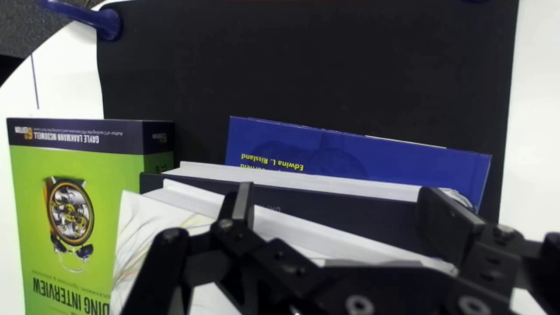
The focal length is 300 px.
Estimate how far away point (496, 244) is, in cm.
10.5
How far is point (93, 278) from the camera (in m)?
0.294
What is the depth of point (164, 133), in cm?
29.1
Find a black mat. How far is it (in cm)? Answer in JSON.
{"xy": [306, 66], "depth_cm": 25.5}
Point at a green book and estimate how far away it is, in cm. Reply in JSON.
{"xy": [79, 171], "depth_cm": 28.9}
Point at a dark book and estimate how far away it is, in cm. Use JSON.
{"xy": [341, 210], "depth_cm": 17.2}
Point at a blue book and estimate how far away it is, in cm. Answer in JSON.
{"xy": [376, 152], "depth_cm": 21.0}
